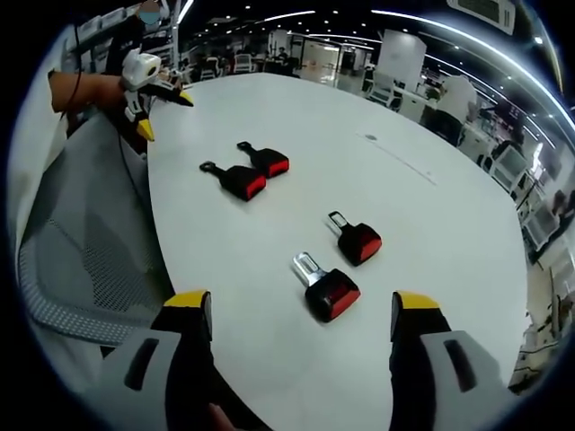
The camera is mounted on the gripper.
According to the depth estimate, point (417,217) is 0.34 m from the camera.
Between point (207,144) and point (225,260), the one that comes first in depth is point (225,260).
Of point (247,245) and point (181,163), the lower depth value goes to point (247,245).
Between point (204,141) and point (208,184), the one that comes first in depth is point (208,184).
